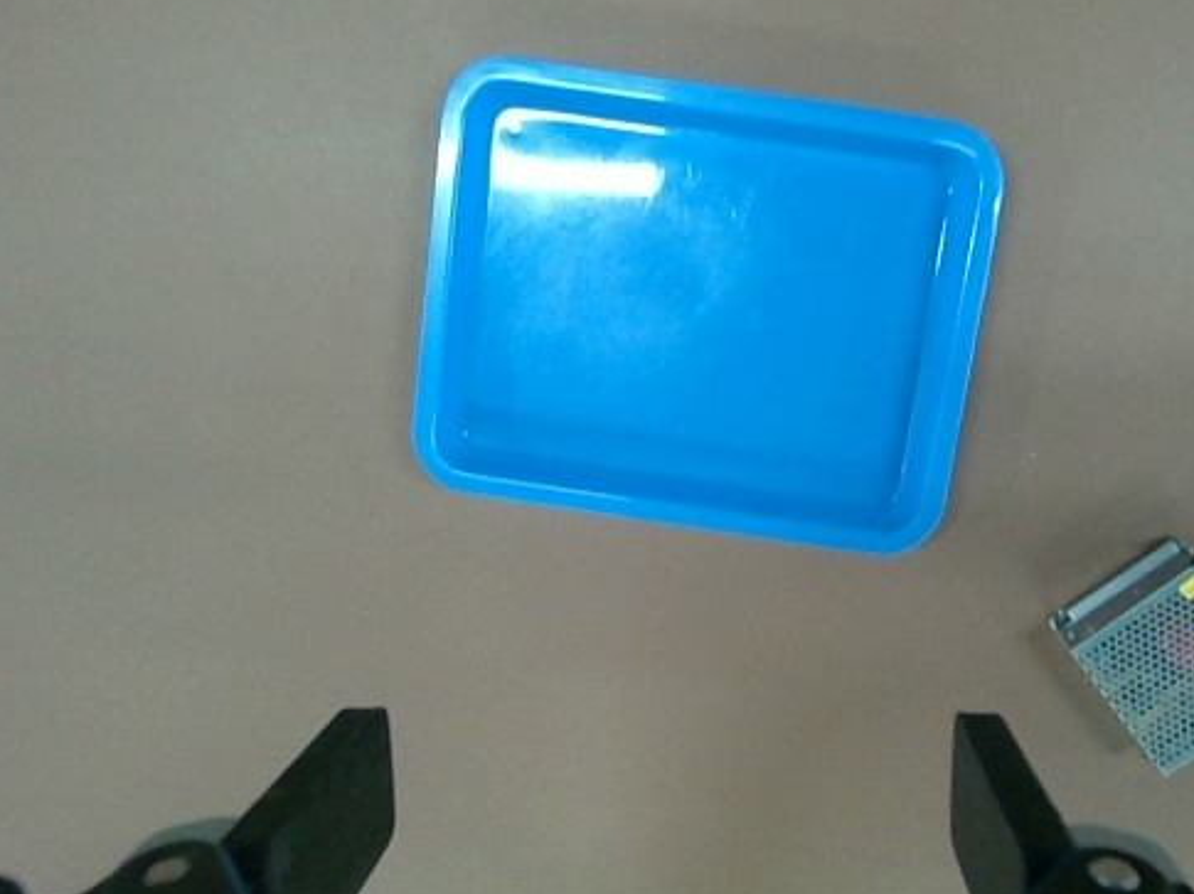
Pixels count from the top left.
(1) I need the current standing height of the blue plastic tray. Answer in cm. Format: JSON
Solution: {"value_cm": 3.0}
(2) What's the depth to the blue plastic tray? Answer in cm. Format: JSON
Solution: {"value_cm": 60.4}
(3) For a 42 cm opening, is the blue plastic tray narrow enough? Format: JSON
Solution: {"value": true}
